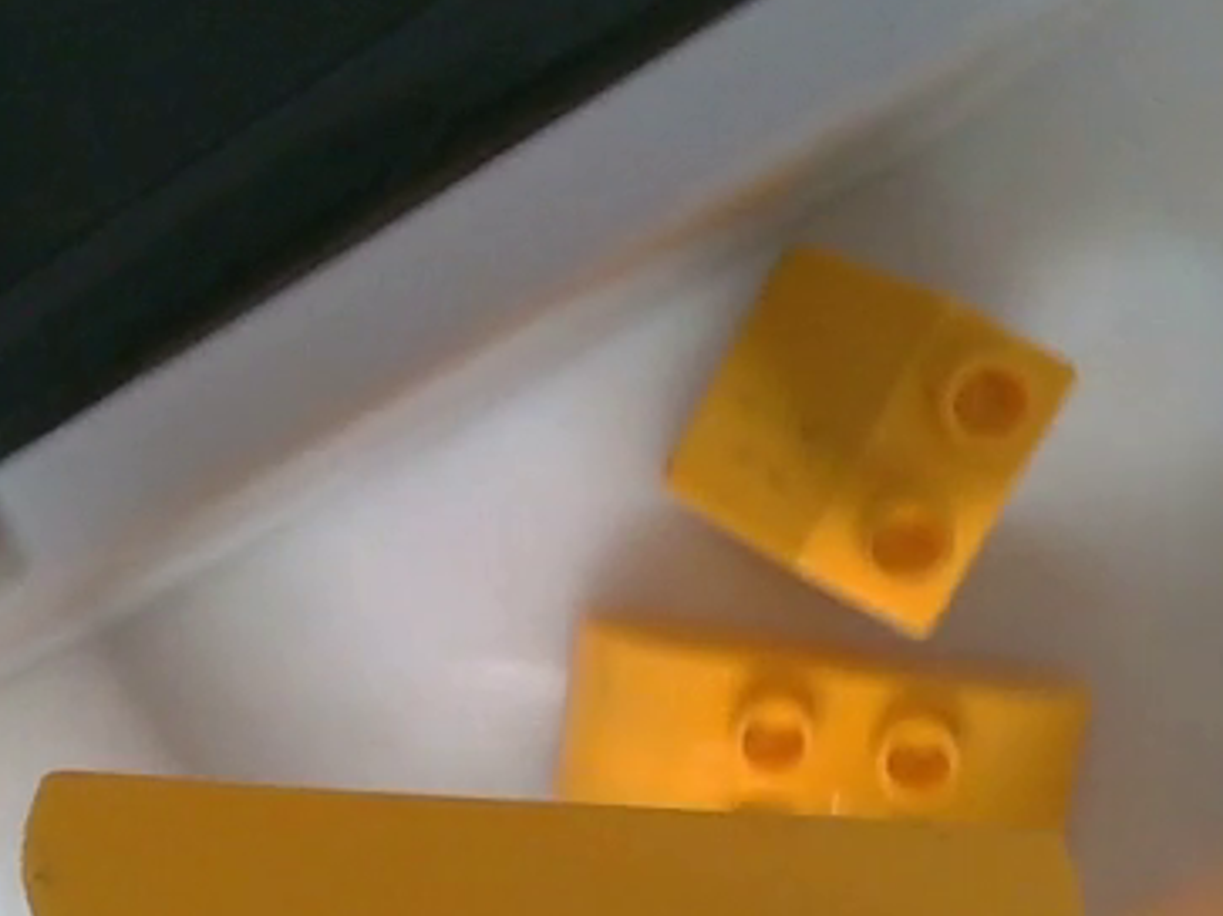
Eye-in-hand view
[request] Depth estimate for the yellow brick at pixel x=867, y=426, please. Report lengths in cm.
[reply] 13.8 cm
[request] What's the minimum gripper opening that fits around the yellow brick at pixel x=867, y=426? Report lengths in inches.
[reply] 1.4 in
